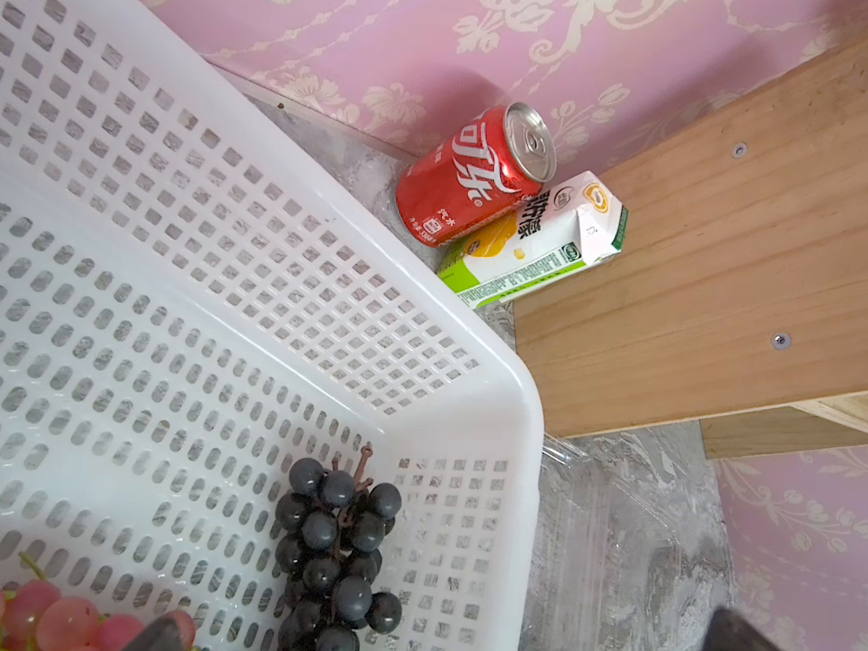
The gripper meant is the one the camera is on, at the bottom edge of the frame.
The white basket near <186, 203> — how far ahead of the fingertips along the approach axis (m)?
0.185
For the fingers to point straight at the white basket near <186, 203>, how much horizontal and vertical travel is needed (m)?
0.121 to the left, 0.029 up
